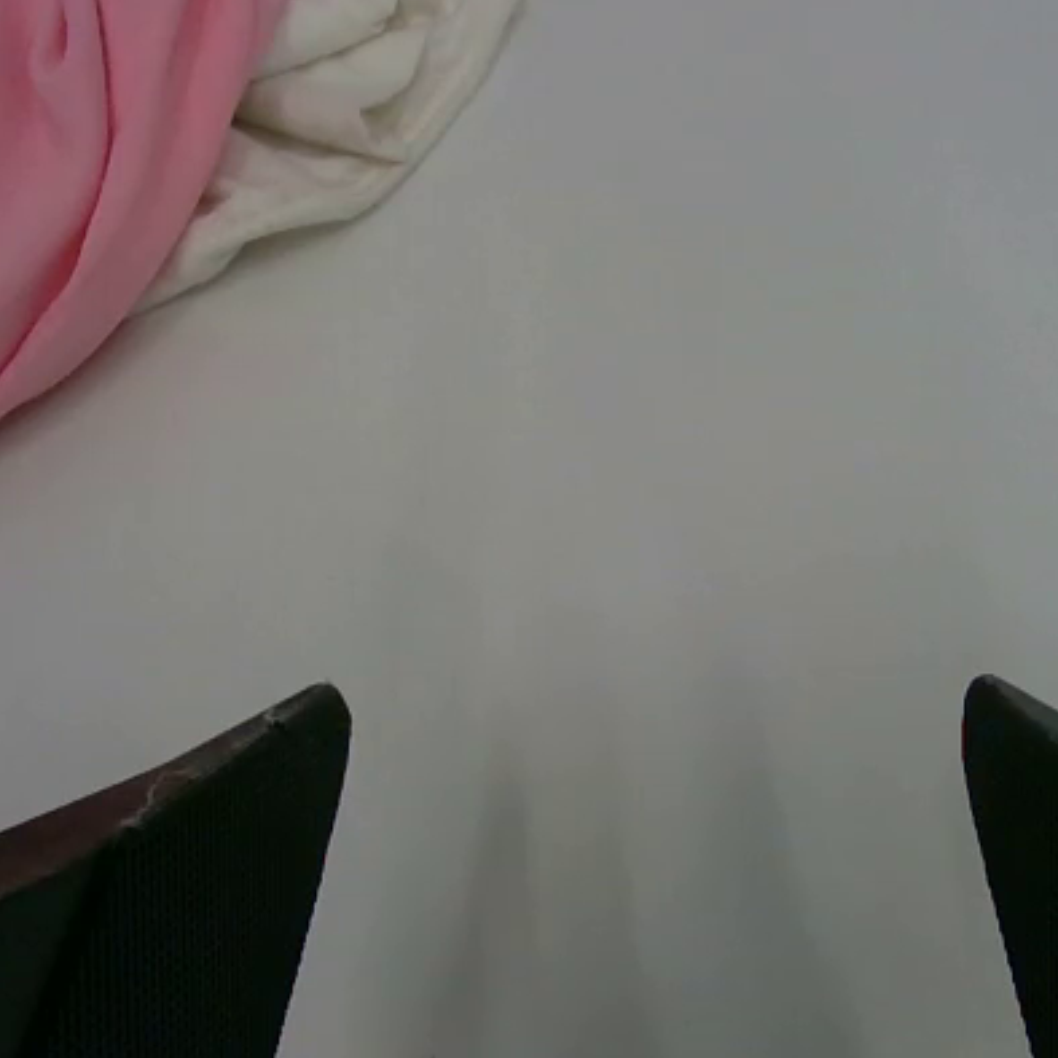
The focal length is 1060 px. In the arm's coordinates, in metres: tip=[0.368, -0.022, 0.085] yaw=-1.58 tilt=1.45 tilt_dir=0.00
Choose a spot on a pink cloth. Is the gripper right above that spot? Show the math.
Pink cloth: at (9, 98)
Going straight down, the gripper lands at: (669, 866)
Gap right in the image ≈ -0.163 m
Gap up in the image ≈ 0.180 m
Image right, in the arm's axes = (cos(yaw), sin(yaw)) = (cos(-1.58), sin(-1.58)) = (-0.009, -1.000)
Image up, in the arm's axes = (-sin(yaw), cos(yaw)) = (1.000, -0.009)
Move = gap right × image right + gap up × image up = -0.163 × (-0.009, -1.000) + 0.180 × (1.000, -0.009) = (0.181, 0.161) m
New position = tip + move = (0.368, -0.022) + (0.181, 0.161) = (0.549, 0.139) m
Length of the move = √(0.181² + 0.161²) = 0.242 m
Lined up (within 0.02 m)? 0.242 ≥ 0.02, so no
